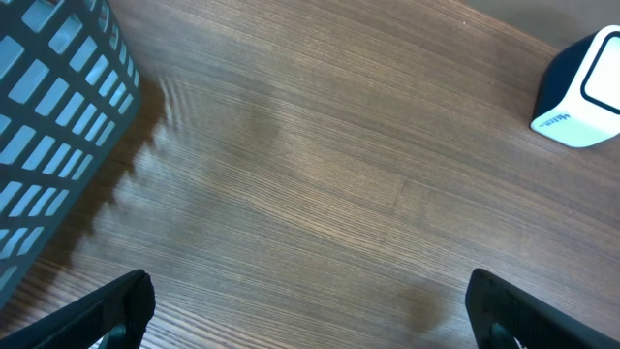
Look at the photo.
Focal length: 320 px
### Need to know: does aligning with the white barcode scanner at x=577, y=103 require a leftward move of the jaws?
No.

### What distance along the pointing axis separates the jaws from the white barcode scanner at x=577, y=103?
30.1 cm.

